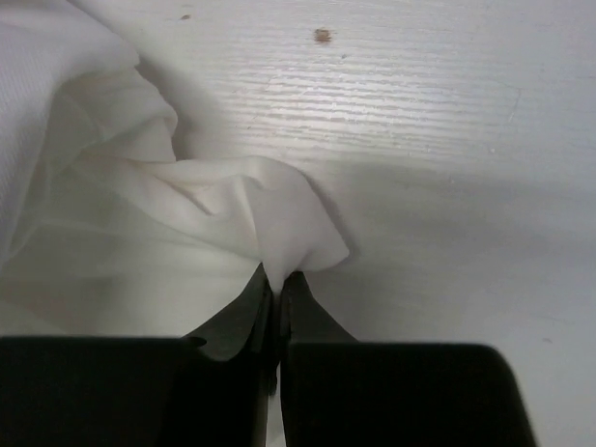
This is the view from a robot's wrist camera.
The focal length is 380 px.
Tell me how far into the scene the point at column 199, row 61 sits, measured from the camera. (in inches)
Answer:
6.1 inches
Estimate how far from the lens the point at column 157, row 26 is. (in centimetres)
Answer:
15.6 centimetres
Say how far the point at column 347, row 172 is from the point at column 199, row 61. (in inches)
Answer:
3.0 inches
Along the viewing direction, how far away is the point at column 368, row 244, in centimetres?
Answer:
15.6 centimetres
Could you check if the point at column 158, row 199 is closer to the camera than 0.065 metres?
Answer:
no
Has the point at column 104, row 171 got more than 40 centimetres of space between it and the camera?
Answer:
no
